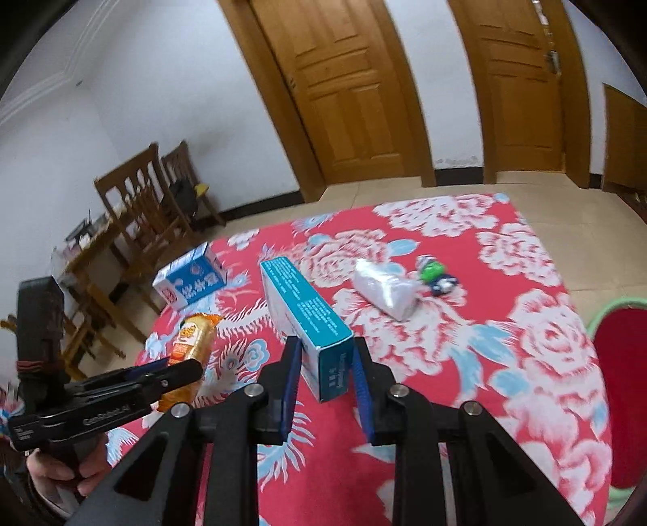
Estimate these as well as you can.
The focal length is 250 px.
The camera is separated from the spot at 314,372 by 115 mm.
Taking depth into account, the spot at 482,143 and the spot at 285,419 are 1742 mm apart.
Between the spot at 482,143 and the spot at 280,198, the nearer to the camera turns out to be the spot at 482,143.
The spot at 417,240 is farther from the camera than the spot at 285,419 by 216 mm.
